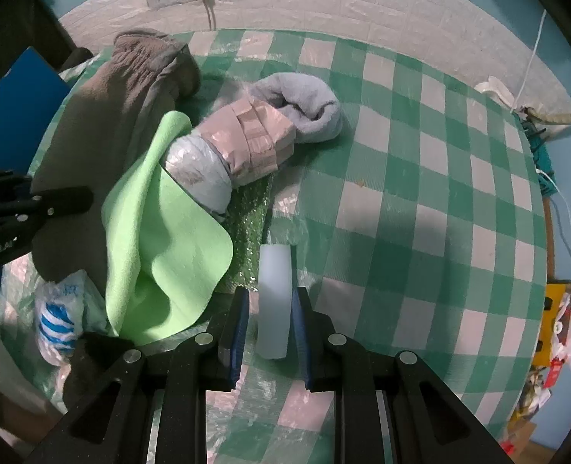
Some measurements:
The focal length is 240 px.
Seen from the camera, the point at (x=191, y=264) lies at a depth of 117 millimeters.
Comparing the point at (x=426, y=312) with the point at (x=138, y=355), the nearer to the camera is the point at (x=138, y=355).
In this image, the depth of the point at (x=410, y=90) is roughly 170 millimeters.
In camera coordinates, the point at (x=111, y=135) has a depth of 122 millimeters.
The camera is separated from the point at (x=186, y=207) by 108 millimeters.
